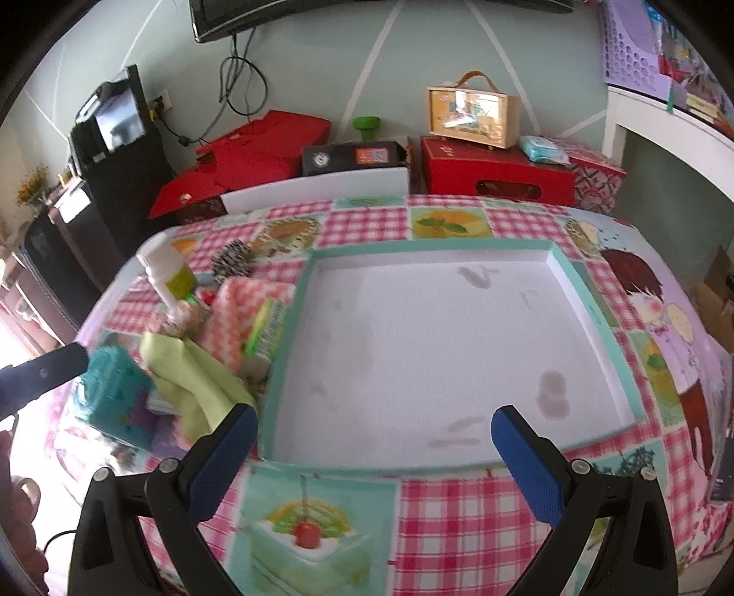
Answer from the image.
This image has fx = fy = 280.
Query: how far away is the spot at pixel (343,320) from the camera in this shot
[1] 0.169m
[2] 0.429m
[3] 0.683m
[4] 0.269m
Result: 4
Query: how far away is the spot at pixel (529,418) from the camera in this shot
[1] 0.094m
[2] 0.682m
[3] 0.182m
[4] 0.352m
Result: 3
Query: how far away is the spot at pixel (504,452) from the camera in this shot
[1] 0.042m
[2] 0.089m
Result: 2
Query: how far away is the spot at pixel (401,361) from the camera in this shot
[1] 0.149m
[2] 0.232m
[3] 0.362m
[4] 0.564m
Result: 2
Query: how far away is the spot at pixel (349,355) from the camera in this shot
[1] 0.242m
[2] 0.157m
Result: 1
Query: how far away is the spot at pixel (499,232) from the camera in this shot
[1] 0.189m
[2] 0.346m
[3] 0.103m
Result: 2
